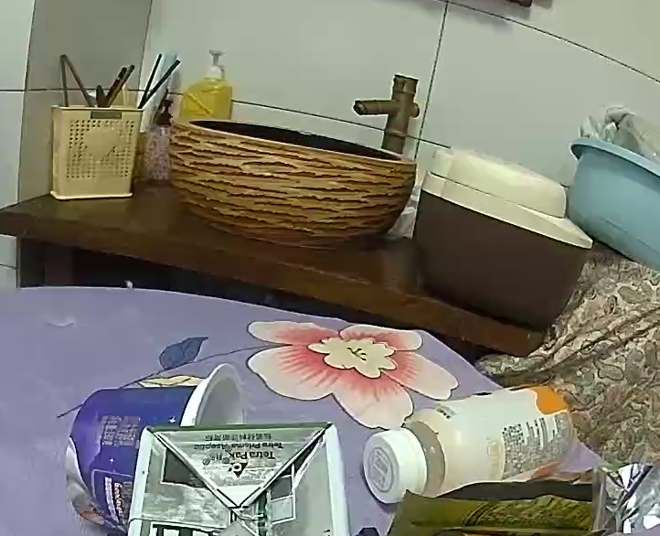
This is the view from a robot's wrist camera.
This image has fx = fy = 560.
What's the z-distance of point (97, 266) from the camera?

78 cm

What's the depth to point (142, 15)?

104 cm

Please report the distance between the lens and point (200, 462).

11 cm

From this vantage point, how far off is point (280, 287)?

71 cm

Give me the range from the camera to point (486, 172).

65 cm

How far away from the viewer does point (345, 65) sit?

107 cm

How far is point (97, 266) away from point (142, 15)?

59 cm

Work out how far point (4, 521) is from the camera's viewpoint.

20 cm

